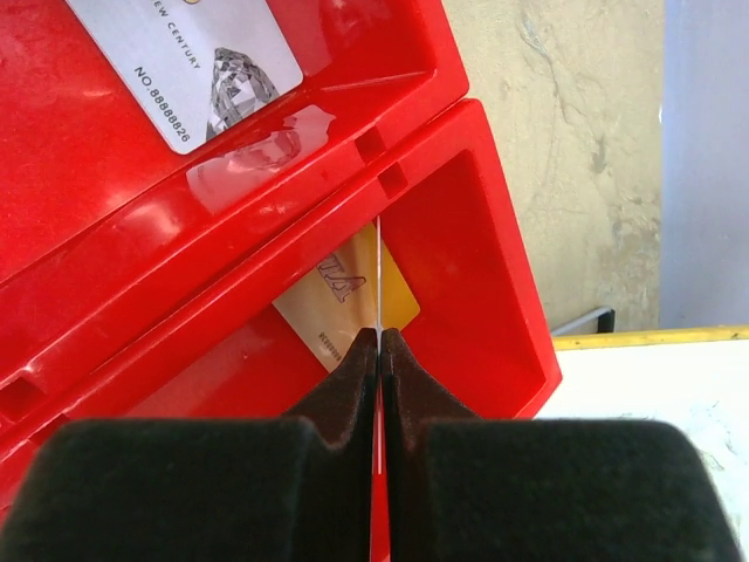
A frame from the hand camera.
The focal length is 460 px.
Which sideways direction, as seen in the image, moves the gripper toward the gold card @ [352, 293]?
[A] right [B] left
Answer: B
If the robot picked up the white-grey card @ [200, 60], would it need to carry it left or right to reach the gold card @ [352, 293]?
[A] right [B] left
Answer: A
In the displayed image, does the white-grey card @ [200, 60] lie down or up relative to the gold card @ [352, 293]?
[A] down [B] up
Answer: B
